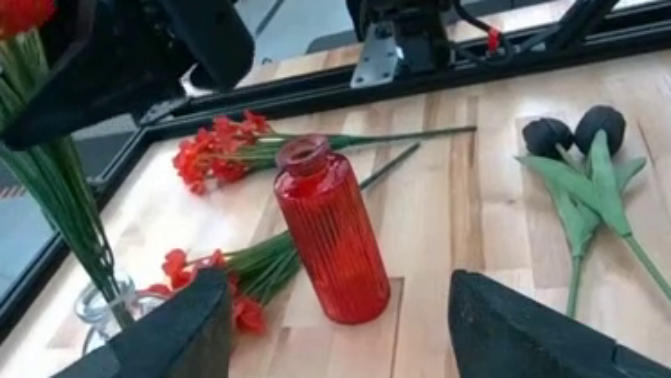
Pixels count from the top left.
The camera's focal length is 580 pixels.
The spot at 475,202 appears at a camera distance of 18.8 inches.
The depth gap between the spot at 245,197 and the farther spot at 326,17 is 110.2 inches.
The camera sees the spot at 434,126 at a depth of 23.2 inches.
Of the spot at 590,186 and the spot at 596,11, the one with the larger depth is the spot at 596,11.
In camera coordinates, the spot at 554,35 has a depth of 23.5 inches.
